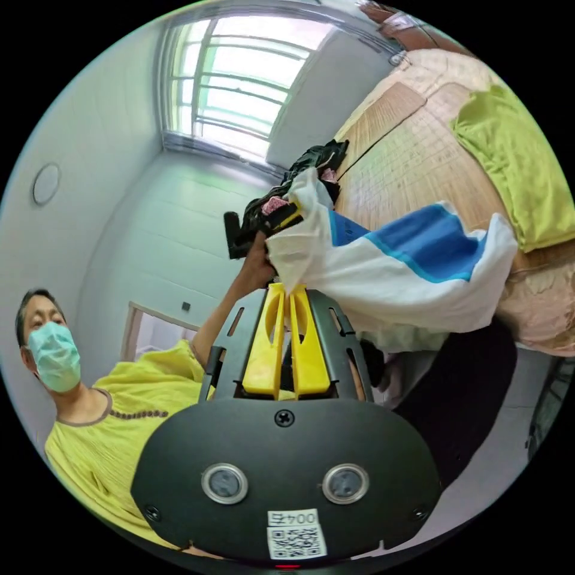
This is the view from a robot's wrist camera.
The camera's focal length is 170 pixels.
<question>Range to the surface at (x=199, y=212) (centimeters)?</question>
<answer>233.3</answer>
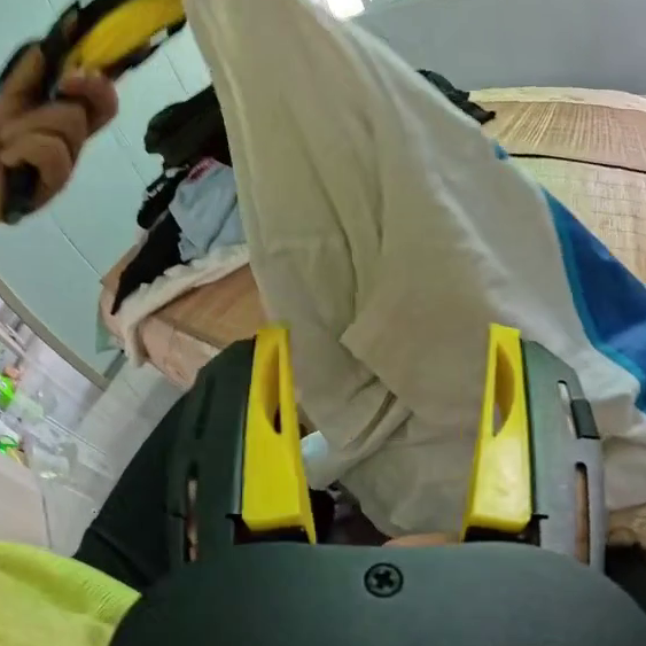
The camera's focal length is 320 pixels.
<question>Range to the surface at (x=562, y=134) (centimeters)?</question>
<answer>71.0</answer>
